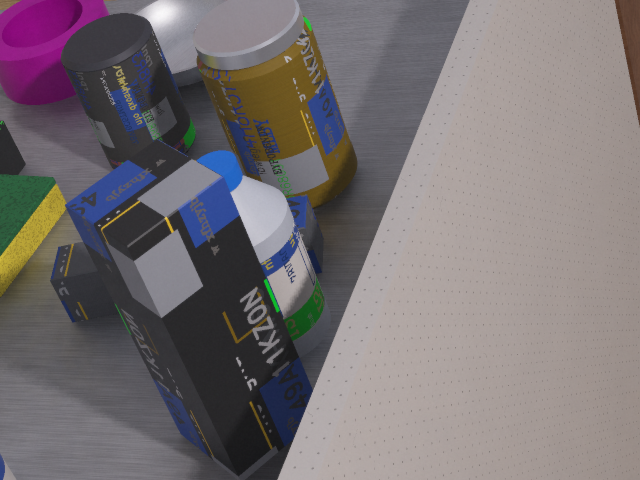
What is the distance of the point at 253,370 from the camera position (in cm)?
92.1

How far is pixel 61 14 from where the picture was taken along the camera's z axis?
1.409m

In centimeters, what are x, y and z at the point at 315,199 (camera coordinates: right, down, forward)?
(-0.3, -2.9, 112.3)

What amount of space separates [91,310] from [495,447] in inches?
12.06

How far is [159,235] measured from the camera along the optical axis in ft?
2.756

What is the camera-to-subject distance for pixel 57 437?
3.375 ft

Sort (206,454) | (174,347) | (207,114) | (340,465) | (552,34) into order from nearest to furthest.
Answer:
(340,465)
(174,347)
(206,454)
(552,34)
(207,114)

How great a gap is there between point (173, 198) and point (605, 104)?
542mm

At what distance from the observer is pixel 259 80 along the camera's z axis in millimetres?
1056

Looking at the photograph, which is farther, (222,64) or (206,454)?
(222,64)

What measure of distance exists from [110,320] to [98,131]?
0.587 ft

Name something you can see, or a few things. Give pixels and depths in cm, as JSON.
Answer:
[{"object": "box", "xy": [196, 304], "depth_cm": 87.4}]

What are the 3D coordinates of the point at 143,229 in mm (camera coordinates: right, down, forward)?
(-95, -6, 836)

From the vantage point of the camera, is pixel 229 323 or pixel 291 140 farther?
pixel 291 140

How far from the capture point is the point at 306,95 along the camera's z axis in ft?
3.535

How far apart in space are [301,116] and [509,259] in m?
0.177

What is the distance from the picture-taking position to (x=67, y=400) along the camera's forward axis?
1054mm

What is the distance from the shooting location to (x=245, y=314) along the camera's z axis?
2.955ft
